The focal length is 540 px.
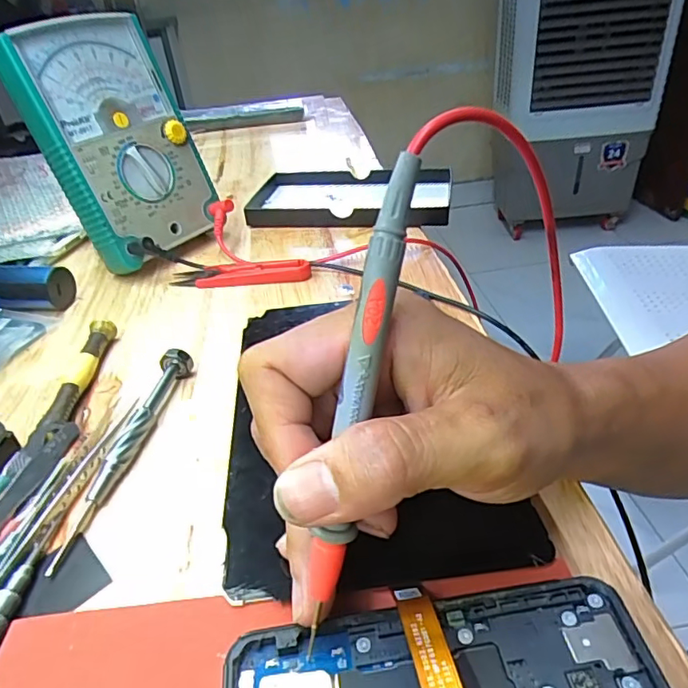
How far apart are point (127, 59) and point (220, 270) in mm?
174

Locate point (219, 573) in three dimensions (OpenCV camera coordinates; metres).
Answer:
(-0.045, 0.083, 0.195)

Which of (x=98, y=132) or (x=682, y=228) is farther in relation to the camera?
(x=682, y=228)

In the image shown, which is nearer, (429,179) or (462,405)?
(462,405)

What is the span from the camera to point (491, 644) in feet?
0.540

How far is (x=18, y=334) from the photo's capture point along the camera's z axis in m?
0.346

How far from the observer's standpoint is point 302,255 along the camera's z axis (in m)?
0.426

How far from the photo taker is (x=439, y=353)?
15.8 cm

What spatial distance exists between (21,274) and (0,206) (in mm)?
163

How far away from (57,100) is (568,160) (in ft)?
6.089

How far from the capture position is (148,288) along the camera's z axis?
403mm

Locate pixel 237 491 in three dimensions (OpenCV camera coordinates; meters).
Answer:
(-0.044, 0.061, 0.225)

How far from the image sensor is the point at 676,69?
72.92 inches

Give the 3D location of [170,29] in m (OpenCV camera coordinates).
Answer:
(-0.570, -1.034, 1.778)

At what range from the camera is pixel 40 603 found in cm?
19.9

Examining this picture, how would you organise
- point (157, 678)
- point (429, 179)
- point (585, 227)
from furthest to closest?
point (585, 227) > point (429, 179) > point (157, 678)

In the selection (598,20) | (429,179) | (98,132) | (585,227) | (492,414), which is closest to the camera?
(492,414)

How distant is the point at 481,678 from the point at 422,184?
44.4 centimetres

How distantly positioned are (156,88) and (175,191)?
79mm

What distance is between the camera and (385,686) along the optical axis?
158 millimetres

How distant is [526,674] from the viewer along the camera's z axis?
157 millimetres

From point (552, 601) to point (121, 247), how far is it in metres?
0.352

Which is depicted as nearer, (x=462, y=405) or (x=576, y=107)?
(x=462, y=405)
